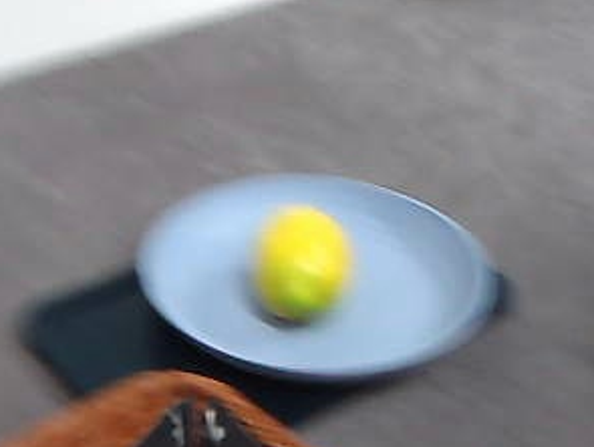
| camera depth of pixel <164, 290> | 54.7 cm |
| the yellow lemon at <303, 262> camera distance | 51.6 cm |
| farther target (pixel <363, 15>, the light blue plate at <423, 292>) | Pixel <363, 15> |
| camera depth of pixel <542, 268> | 61.8 cm |
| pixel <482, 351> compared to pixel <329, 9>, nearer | Pixel <482, 351> |
